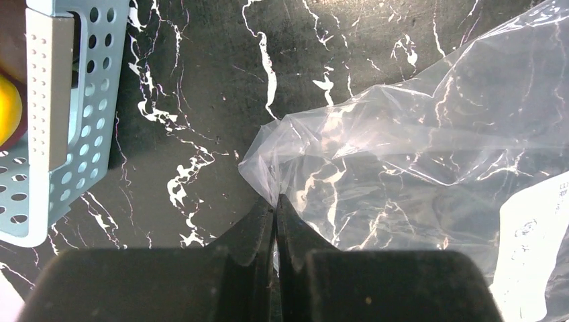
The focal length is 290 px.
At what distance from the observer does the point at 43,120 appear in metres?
0.139

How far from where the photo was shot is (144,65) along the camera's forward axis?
8.12 inches

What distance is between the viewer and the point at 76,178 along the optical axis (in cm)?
20.1

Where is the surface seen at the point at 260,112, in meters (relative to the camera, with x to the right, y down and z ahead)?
(-0.014, -0.037, 0.210)

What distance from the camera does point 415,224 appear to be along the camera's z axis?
0.239m

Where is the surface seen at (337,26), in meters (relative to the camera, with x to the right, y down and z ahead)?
(0.036, -0.086, 0.181)

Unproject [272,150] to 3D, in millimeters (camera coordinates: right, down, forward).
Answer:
(-5, -10, 222)

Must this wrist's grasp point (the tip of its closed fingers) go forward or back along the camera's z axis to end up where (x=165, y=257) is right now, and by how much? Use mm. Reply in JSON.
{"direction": "back", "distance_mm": 116}

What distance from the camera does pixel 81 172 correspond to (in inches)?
8.07

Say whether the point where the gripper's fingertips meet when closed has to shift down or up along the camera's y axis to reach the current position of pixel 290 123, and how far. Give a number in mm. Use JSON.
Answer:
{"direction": "up", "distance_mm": 47}

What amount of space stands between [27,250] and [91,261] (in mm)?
379

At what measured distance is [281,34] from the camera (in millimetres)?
187

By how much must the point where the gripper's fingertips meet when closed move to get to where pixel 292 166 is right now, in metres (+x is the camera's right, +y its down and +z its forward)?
(0.013, -0.016, 0.077)

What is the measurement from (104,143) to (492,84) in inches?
10.91

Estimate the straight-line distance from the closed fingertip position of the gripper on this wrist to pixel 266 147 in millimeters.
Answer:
78

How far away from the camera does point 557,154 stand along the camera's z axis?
200 millimetres

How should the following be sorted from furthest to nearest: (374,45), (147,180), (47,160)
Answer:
1. (147,180)
2. (374,45)
3. (47,160)

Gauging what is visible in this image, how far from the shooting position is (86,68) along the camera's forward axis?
0.171 metres

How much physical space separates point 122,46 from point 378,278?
0.728ft

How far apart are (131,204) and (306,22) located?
0.700ft

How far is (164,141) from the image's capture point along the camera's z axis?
230mm

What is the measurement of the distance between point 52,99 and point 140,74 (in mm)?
83

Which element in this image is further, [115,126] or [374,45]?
[115,126]

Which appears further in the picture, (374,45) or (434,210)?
(434,210)

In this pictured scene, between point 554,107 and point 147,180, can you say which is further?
point 147,180

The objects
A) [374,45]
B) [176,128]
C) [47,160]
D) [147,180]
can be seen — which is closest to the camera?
[47,160]

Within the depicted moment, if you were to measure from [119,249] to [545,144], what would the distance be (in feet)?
0.862
